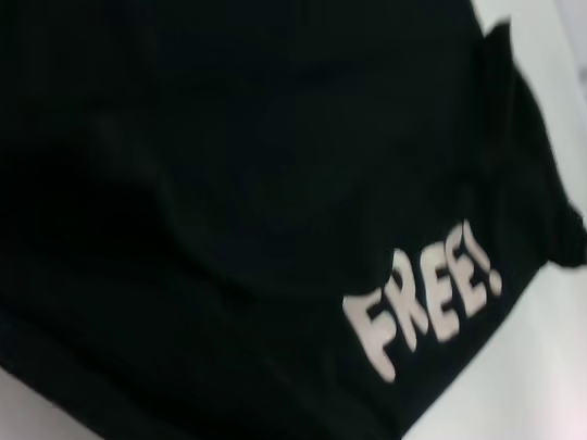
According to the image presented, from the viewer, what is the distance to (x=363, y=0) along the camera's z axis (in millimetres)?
413

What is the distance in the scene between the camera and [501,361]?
0.445 m

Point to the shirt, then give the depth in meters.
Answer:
(221, 174), 0.277 meters

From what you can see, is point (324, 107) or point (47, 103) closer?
point (47, 103)

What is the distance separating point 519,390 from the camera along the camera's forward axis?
455 millimetres

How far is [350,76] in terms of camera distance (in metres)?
0.380

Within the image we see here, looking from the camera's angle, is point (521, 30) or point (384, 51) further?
point (521, 30)

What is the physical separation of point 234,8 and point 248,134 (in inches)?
2.40

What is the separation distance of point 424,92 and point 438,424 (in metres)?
0.218

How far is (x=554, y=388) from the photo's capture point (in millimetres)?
506

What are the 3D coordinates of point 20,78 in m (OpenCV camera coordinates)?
(-0.086, -0.045, 0.211)

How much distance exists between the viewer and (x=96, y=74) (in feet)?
0.773

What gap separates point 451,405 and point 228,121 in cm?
21.1

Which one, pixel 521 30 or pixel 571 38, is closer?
pixel 521 30

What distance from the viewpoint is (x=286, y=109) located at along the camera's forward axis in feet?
1.059

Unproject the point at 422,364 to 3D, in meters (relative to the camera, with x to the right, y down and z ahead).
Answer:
(0.071, 0.080, 0.366)

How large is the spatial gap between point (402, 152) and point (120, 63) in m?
0.211

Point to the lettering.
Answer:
[431,299]

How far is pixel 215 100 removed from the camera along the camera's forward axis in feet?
0.940
